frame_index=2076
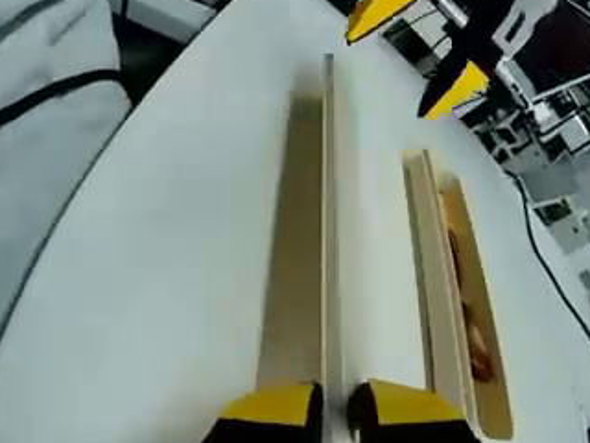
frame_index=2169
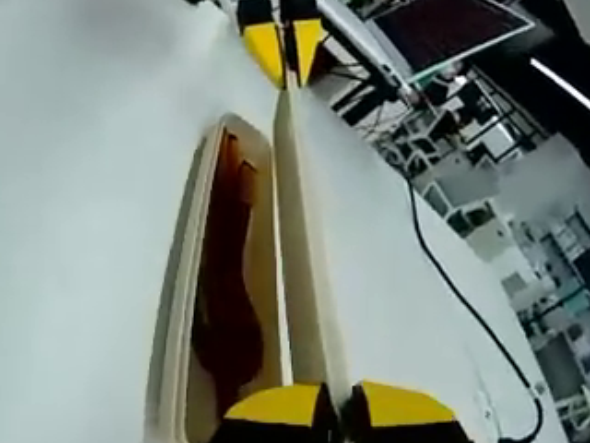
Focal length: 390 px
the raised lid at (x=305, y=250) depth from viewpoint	169 millimeters
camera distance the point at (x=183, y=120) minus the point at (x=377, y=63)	-258 millimeters
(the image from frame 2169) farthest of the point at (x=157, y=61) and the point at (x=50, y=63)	The point at (x=157, y=61)
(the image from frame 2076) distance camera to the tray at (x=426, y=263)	242 millimeters
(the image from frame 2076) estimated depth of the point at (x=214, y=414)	110 millimeters
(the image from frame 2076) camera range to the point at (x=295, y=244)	177 millimeters
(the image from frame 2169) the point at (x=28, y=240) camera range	134 millimeters
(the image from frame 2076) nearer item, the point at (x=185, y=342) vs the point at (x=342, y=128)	The point at (x=185, y=342)
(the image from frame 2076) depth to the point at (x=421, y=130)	417 millimeters
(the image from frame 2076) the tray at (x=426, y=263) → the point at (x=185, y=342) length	174 millimeters
